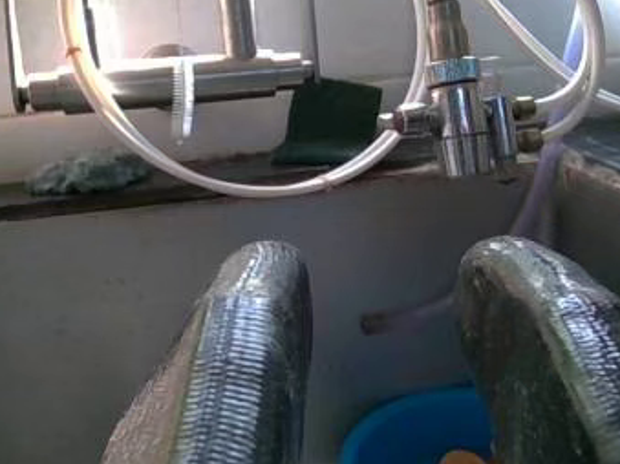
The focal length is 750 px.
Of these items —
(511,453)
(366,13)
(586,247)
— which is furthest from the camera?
(366,13)

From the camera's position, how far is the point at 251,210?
48.1cm

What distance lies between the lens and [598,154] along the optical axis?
0.457m

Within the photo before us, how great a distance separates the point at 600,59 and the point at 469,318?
0.293 m

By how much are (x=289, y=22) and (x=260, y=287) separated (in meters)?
0.440

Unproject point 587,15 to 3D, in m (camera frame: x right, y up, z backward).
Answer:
(0.139, 0.109, -0.356)

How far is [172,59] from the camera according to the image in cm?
46.4

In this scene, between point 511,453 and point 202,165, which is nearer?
point 511,453

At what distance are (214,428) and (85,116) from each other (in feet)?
1.516

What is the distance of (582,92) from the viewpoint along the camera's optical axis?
0.350m

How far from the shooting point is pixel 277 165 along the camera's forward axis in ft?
1.626

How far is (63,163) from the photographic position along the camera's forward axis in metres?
0.479

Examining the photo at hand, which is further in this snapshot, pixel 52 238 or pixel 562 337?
pixel 52 238

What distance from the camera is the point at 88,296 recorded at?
48.3 cm

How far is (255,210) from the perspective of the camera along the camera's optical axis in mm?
482

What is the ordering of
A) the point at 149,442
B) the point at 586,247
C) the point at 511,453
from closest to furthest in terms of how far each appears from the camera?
the point at 149,442 < the point at 511,453 < the point at 586,247

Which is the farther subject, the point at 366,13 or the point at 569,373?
the point at 366,13

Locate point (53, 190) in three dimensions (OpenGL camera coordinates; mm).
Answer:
(-166, 27, -474)

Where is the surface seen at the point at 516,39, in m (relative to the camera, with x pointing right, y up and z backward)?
(0.131, 0.123, -0.456)

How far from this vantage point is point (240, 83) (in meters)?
0.467

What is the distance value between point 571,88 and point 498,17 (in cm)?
12.6

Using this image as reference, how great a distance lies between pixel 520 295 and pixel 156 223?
414mm
